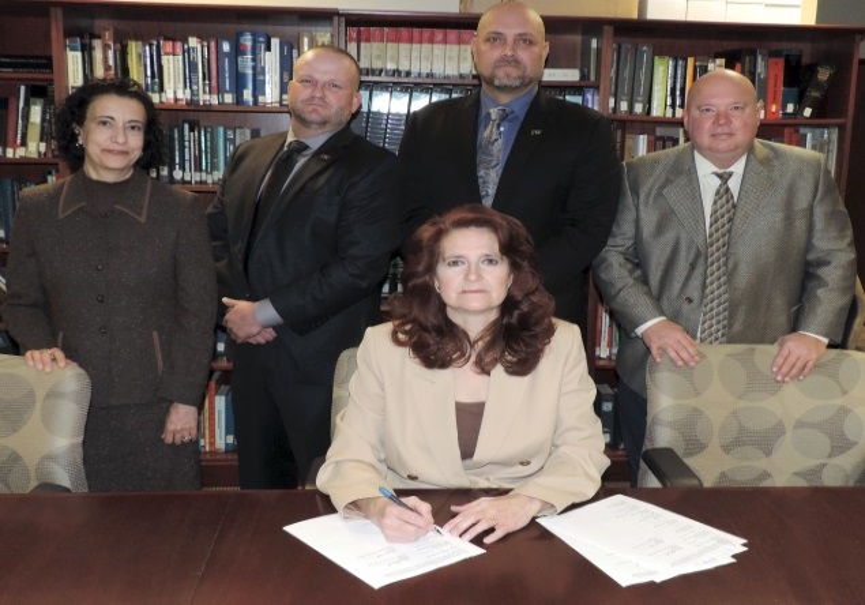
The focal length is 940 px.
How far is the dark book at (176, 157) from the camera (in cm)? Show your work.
Edge pixels: (175, 125), (177, 183)
Actual size ~ 25.5 cm
Apparent size = sqrt((177 - 175)**2 + (183 - 125)**2) = 58 px
Distance from the camera = focal length * actual size / apparent size = 940 * 25.5 / 58 = 413.3 cm
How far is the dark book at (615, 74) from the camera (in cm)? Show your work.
Edge pixels: (617, 43), (611, 113)
Actual size ~ 30.9 cm
Apparent size = sqrt((617 - 611)**2 + (113 - 43)**2) = 70 px
Distance from the camera = focal length * actual size / apparent size = 940 * 30.9 / 70 = 414.9 cm
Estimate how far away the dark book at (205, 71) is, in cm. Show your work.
Edge pixels: (203, 39), (205, 104)
Actual size ~ 28.3 cm
Apparent size = sqrt((205 - 203)**2 + (104 - 39)**2) = 65 px
Distance from the camera = focal length * actual size / apparent size = 940 * 28.3 / 65 = 409.3 cm
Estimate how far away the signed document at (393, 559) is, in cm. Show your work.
Edge pixels: (288, 525), (478, 555)
Actual size ~ 34.0 cm
Apparent size = sqrt((478 - 288)**2 + (555 - 525)**2) = 192 px
Distance from the camera = focal length * actual size / apparent size = 940 * 34.0 / 192 = 166.5 cm
